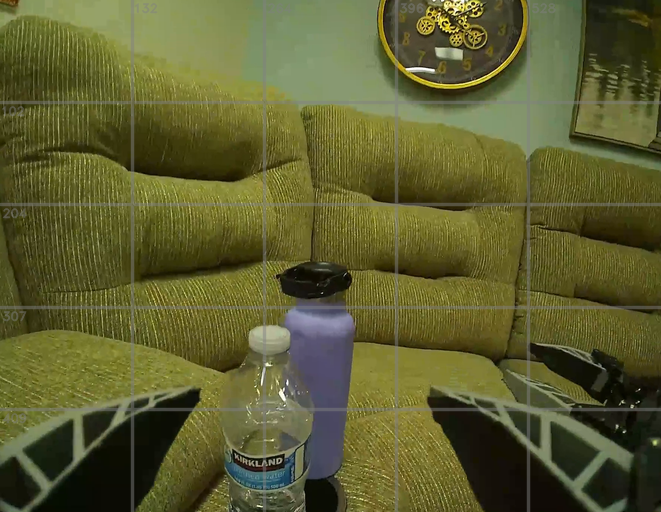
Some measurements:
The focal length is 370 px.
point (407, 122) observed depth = 44 inches.
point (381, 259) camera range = 40 inches.
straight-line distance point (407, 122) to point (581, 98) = 33 inches.
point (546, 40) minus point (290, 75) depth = -13 inches.
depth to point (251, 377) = 9 inches.
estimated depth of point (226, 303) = 29 inches.
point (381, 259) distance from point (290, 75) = 45 inches.
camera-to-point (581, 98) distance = 54 inches.
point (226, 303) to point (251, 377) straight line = 21 inches.
